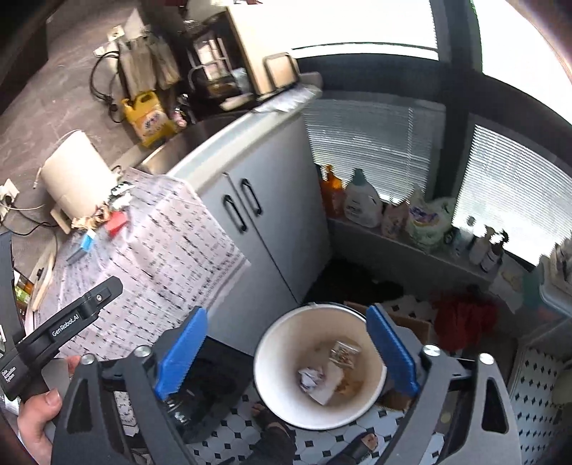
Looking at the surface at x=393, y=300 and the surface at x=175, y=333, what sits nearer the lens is the surface at x=175, y=333.
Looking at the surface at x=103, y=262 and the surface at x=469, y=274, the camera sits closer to the surface at x=103, y=262.
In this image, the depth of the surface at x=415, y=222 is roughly 68 centimetres.
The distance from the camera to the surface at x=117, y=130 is 59 centimetres.
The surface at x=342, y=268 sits 117 centimetres from the camera.
